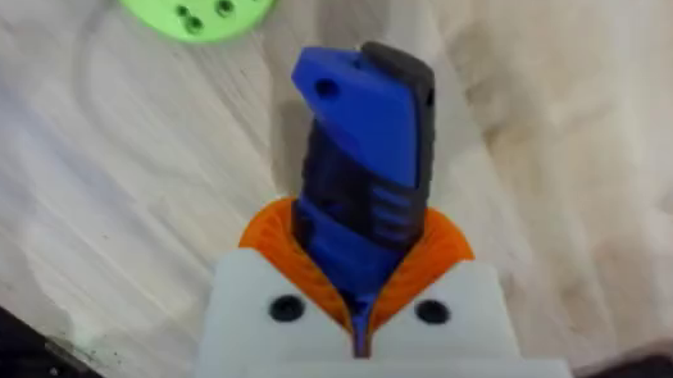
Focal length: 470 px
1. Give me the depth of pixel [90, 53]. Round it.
About 27 centimetres
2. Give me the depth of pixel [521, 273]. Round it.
About 38 centimetres
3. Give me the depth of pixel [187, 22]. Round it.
About 25 centimetres
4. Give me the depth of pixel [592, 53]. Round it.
About 29 centimetres
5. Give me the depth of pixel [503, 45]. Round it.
About 28 centimetres
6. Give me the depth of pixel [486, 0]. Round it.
About 27 centimetres
